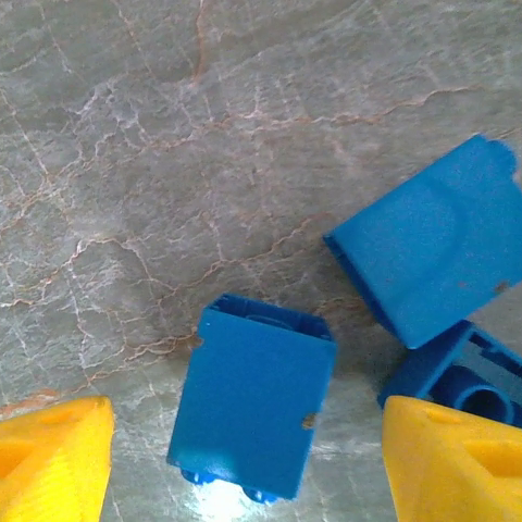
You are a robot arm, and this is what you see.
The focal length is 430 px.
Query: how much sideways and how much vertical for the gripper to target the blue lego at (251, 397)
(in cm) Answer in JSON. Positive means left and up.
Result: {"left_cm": -0.1, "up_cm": 0.2}
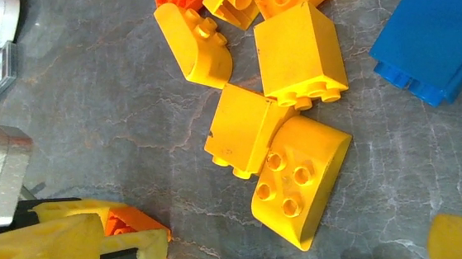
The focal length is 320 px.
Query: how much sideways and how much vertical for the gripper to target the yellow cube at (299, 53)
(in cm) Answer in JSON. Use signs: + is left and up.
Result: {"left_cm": -1.5, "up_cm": 3.1}
